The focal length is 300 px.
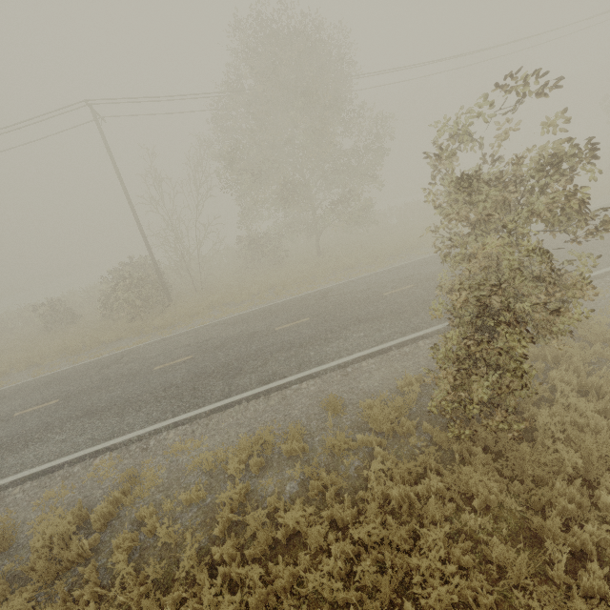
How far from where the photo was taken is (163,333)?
16375mm

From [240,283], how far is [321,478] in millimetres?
17511

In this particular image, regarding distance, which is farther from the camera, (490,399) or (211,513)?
(211,513)

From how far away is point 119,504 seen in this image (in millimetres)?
6766

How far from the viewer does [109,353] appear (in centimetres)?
1543

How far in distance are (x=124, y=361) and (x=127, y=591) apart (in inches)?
390

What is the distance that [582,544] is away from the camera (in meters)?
4.40

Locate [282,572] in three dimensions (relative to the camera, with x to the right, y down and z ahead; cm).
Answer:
(-35, 418, 477)

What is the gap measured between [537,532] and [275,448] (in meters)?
4.95

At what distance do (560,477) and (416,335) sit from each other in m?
5.35

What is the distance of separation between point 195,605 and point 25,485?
659cm

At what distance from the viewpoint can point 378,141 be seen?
1933 cm

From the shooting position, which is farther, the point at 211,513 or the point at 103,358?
the point at 103,358

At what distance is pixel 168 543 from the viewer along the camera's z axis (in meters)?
5.77

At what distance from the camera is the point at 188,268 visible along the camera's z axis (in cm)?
2131

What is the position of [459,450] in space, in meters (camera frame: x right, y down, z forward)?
(3.06, 2.87, 6.03)

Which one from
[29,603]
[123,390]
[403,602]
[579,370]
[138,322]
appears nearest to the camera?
[403,602]

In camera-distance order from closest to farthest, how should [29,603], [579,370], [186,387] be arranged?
[29,603] → [579,370] → [186,387]

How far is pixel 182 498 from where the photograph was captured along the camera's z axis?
6.31m

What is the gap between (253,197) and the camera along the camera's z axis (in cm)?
1986

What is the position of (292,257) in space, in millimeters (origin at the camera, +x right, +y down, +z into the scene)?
(-1101, -4039, 26109)

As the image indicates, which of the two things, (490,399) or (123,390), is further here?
(123,390)
